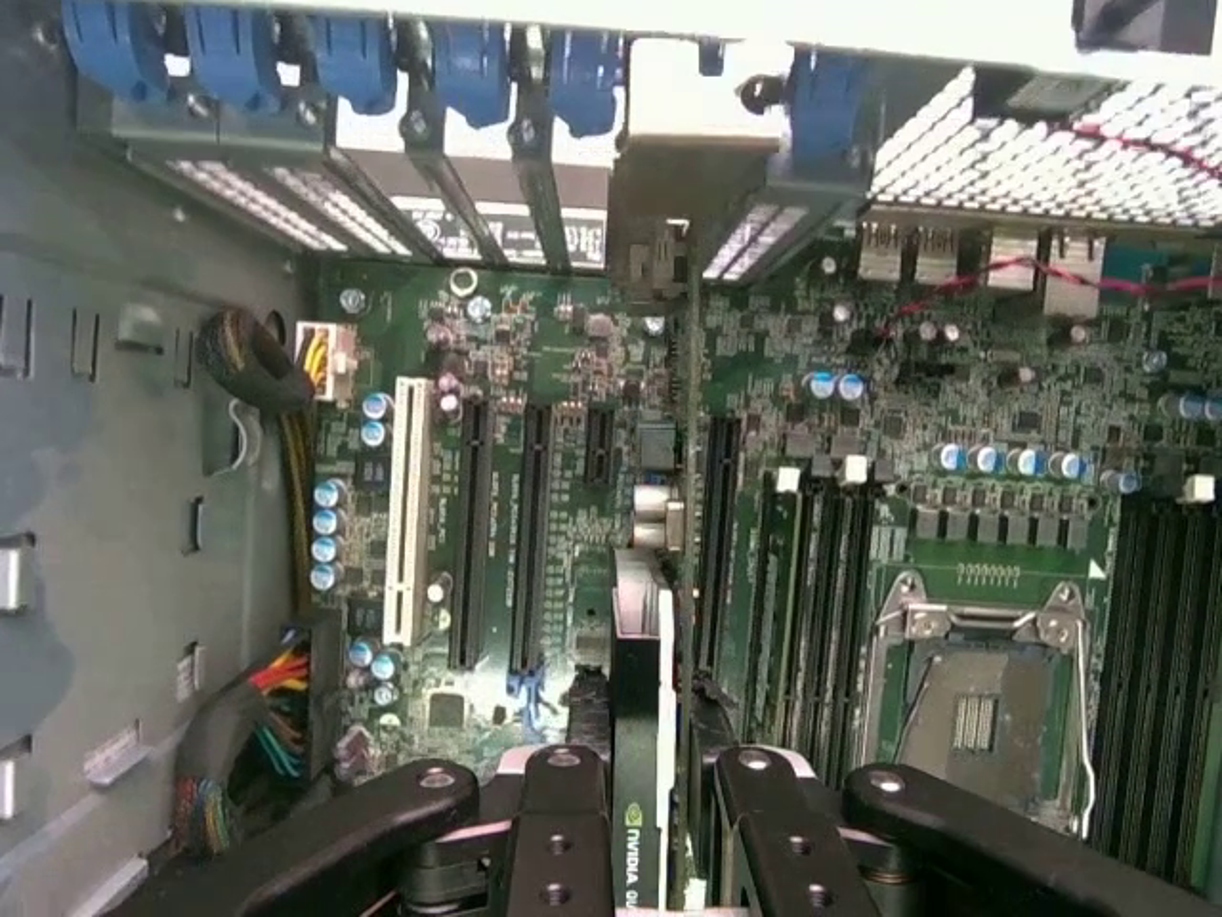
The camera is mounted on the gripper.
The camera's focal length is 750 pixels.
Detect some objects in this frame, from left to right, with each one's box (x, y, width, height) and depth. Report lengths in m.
1. blue plastic latch: [63, 0, 107, 103], 0.125 m
2. blue plastic latch: [185, 6, 98, 107], 0.125 m
3. blue silver capacitor: [309, 564, 33, 28], 0.245 m
4. blue plastic latch: [311, 17, 86, 98], 0.125 m
5. blue silver capacitor: [311, 537, 29, 27], 0.244 m
6. blue silver capacitor: [313, 478, 35, 30], 0.243 m
7. blue silver capacitor: [359, 420, 29, 29], 0.242 m
8. blue silver capacitor: [361, 392, 32, 28], 0.242 m
9. white pci slot: [382, 376, 51, 270], 0.237 m
10. blue plastic latch: [432, 23, 78, 105], 0.125 m
11. black pcie slot: [449, 399, 46, 272], 0.244 m
12. black pcie slot: [510, 405, 42, 267], 0.248 m
13. blue plastic latch: [550, 31, 72, 107], 0.124 m
14. black pcie slot: [697, 416, 44, 256], 0.249 m
15. blue plastic latch: [789, 50, 78, 120], 0.125 m
16. blue silver capacitor: [806, 371, 30, 28], 0.244 m
17. blue silver capacitor: [836, 373, 29, 28], 0.242 m
18. blue silver capacitor: [930, 443, 36, 29], 0.246 m
19. blue silver capacitor: [968, 445, 36, 29], 0.245 m
20. black pcie slot: [1090, 497, 132, 388], 0.257 m

